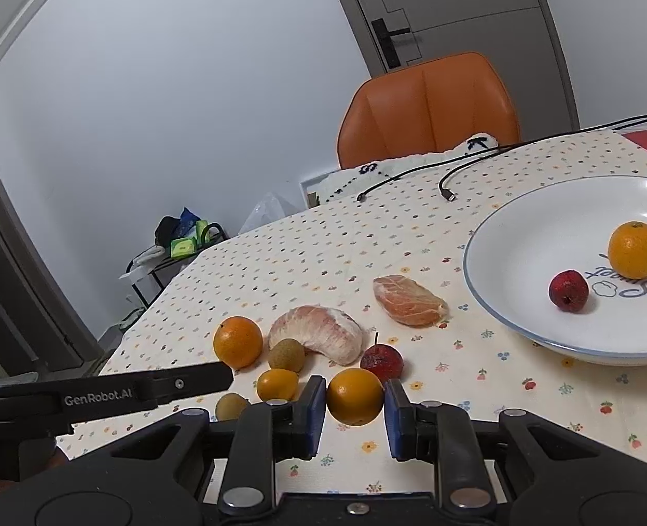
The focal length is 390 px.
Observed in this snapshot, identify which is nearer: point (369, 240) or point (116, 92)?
point (369, 240)

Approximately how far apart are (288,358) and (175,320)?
9.79 inches

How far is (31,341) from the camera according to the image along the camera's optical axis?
8.405 ft

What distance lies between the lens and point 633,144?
1.181 ft

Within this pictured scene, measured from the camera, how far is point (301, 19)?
1485mm

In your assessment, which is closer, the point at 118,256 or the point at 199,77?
the point at 199,77

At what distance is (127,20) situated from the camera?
1560mm

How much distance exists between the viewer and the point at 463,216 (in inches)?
14.64

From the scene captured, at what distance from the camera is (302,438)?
0.093 metres

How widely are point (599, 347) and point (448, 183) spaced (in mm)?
349

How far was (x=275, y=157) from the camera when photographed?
182.4cm

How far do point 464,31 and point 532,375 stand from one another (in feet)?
5.470

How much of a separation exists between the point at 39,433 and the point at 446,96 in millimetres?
960

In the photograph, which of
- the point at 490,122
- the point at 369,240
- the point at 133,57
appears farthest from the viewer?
the point at 133,57

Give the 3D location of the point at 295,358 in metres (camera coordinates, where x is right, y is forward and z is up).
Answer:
(-0.020, 0.265, -0.066)

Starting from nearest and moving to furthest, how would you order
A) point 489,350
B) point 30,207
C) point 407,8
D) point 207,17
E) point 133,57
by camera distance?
point 489,350
point 407,8
point 207,17
point 133,57
point 30,207

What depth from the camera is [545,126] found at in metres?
1.493

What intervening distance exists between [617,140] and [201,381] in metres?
0.547

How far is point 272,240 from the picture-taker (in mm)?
562

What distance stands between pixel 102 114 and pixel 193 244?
0.970 meters

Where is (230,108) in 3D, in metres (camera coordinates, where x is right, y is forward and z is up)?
(-0.455, 1.737, 0.746)

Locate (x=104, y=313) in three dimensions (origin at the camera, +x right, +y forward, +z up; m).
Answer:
(-1.658, 2.570, -0.346)
